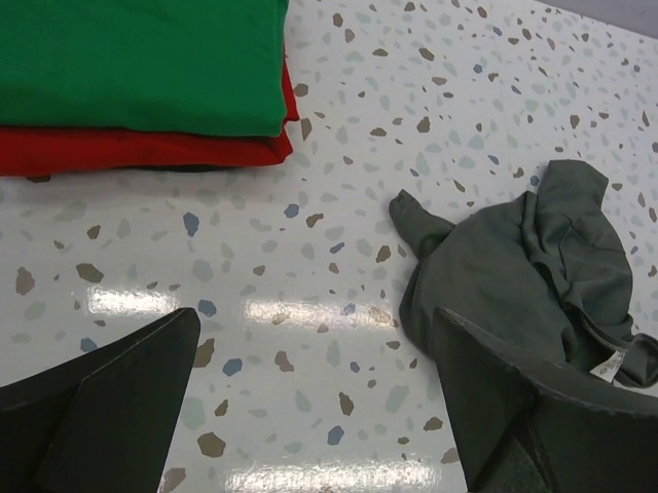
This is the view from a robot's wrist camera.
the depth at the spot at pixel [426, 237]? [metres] around 0.378 metres
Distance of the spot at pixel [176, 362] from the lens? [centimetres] around 12.6 centimetres
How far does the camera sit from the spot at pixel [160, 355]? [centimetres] around 11.4 centimetres
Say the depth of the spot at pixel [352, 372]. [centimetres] around 34.2 centimetres
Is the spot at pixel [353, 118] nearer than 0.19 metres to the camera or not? no
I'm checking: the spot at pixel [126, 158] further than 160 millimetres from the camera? yes
